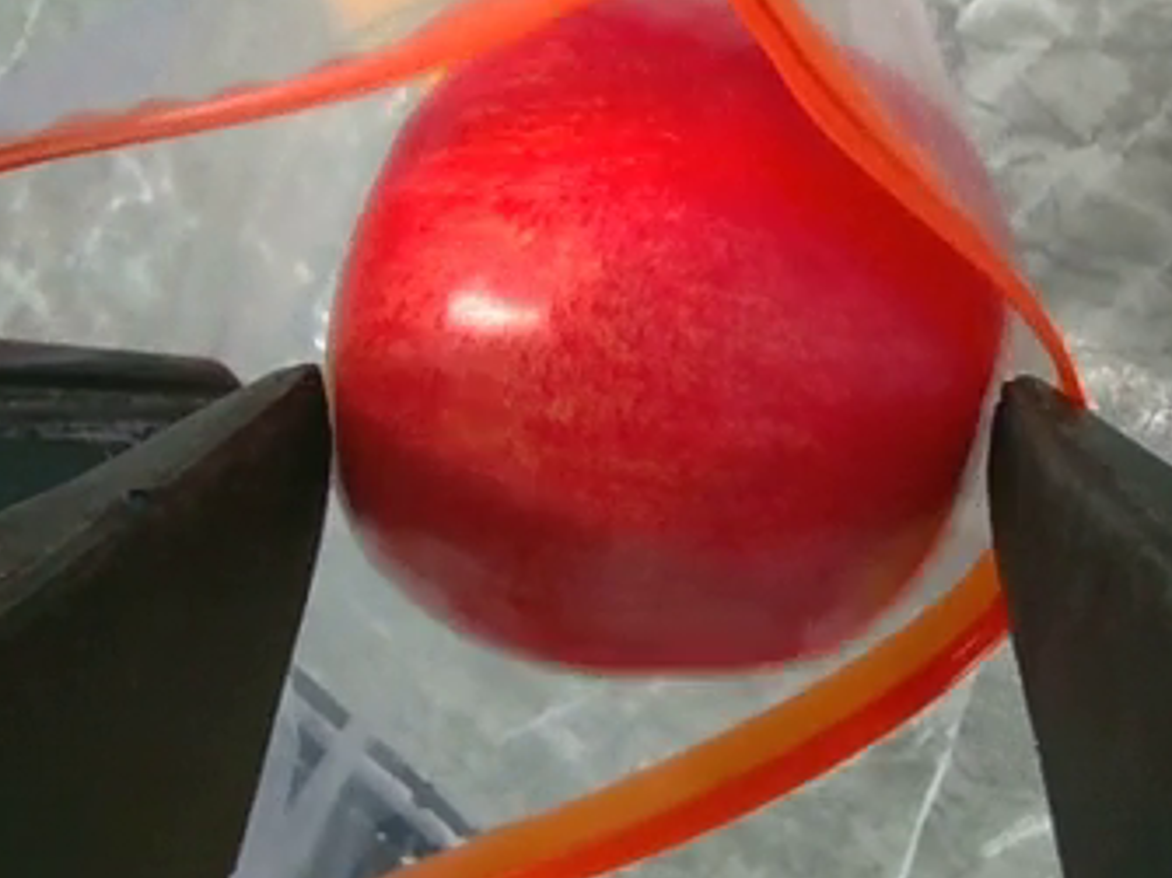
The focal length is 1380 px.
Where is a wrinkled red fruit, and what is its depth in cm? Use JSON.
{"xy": [659, 372], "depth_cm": 12.6}
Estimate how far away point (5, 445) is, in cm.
15.9
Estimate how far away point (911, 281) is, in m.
0.13
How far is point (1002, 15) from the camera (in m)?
0.30
